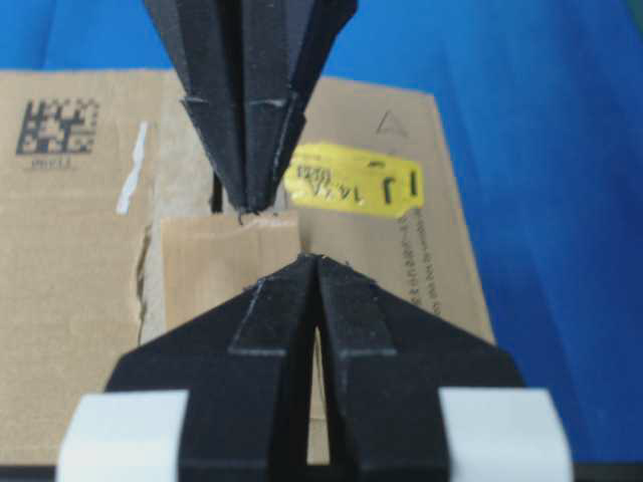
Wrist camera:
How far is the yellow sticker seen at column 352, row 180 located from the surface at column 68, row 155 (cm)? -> 11.7 cm
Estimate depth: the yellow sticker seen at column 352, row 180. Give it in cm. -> 28.0 cm
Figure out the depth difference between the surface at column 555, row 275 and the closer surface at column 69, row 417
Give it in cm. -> 19.4 cm
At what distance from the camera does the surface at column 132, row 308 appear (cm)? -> 22.8 cm
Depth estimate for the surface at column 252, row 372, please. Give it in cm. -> 8.8 cm
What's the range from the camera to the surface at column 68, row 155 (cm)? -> 26.3 cm
